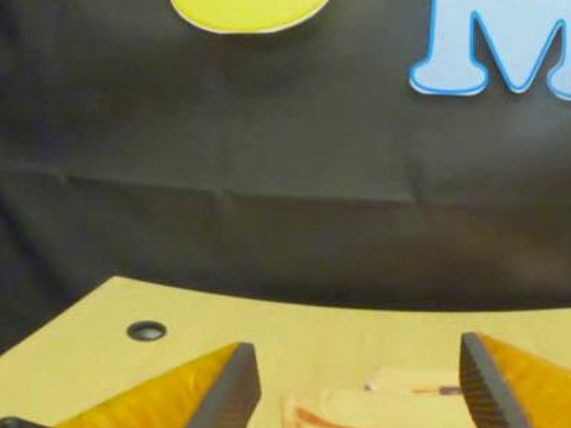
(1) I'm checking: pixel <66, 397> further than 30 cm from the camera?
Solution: yep
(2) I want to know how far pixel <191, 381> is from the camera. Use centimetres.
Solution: Roughly 12.3 cm from the viewpoint.
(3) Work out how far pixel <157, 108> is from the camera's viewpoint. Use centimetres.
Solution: Somewhere near 71.6 cm.
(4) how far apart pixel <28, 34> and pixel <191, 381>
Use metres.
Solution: roughly 0.932 m
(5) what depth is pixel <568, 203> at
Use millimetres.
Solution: Close to 594 mm.
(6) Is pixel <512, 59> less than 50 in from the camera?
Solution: yep
